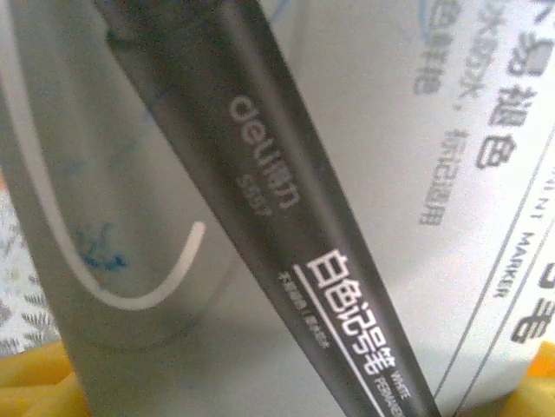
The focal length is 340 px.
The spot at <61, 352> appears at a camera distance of 2.9 inches.
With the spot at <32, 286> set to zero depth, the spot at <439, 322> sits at -11.7 inches.
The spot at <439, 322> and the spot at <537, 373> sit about 1.1 inches from each other.
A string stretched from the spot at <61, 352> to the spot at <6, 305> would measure 14.7 inches.
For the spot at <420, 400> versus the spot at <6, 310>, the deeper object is the spot at <6, 310>.
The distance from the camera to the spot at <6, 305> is 13.8 inches.
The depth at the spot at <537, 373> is 2.6 inches.
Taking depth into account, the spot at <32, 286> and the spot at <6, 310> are 1.4 inches apart.
